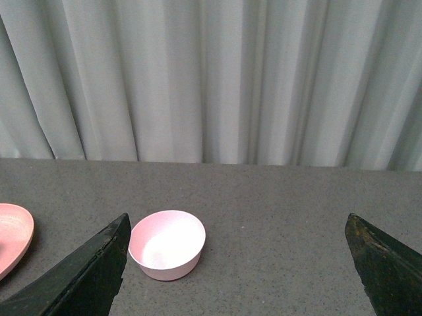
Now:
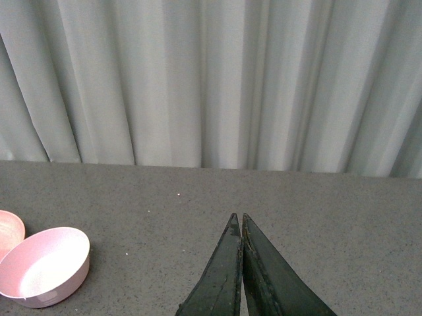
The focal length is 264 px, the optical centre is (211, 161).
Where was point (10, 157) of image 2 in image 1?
[16, 155]
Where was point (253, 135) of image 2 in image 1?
[253, 131]
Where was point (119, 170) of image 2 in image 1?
[123, 166]
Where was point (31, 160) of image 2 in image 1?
[37, 158]
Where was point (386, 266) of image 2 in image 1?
hidden
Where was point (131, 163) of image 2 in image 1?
[134, 159]
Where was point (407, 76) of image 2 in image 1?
[402, 70]
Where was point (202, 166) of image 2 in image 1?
[203, 161]
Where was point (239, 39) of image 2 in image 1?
[238, 36]
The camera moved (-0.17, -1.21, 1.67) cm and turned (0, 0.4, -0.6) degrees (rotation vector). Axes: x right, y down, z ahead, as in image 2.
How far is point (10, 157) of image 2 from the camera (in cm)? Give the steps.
Same point in image 1: (16, 155)
Lens distortion: small
Without the rotation = (16, 155) rotated by (0, -0.4, 0.6) degrees = (13, 153)
Parallax in y = 153 - 157 = -4 px, too small to triangulate
Depth by eye ≈ 69.5 cm
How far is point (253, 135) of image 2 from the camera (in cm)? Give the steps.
Same point in image 1: (253, 131)
Lens distortion: small
Without the rotation = (253, 131) rotated by (0, -0.4, 0.6) degrees = (251, 131)
Parallax in y = 131 - 135 = -4 px, too small to triangulate
Depth by eye ≈ 67.5 cm
